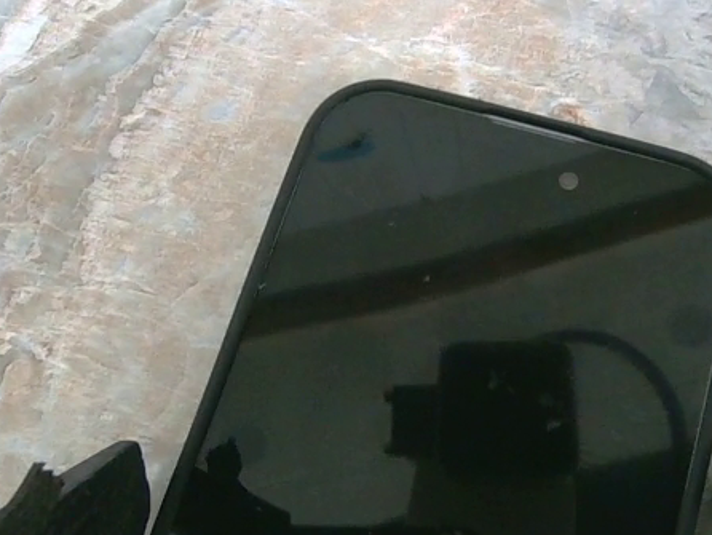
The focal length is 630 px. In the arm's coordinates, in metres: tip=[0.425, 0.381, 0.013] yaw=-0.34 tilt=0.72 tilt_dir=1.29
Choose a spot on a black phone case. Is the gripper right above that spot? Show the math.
Black phone case: at (382, 85)
Going straight down, the gripper lands at: (439, 477)
Offset right in the picture ≈ -0.010 m
Offset up in the picture ≈ 0.068 m
Picture right, in the arm's axes = (cos(yaw), sin(yaw)) = (cos(-0.34), sin(-0.34)) = (0.943, -0.333)
Picture up, in the arm's axes = (-sin(yaw), cos(yaw)) = (0.333, 0.943)
Move = offset right × picture right + offset up × picture up = -0.010 × (0.943, -0.333) + 0.068 × (0.333, 0.943) = (0.013, 0.067) m
New position = tip + move = (0.425, 0.381) + (0.013, 0.067) = (0.438, 0.448) m
Length of the move = √(0.013² + 0.067²) = 0.068 m
Lined up (within 0.02 m)? 0.068 ≥ 0.02, so no
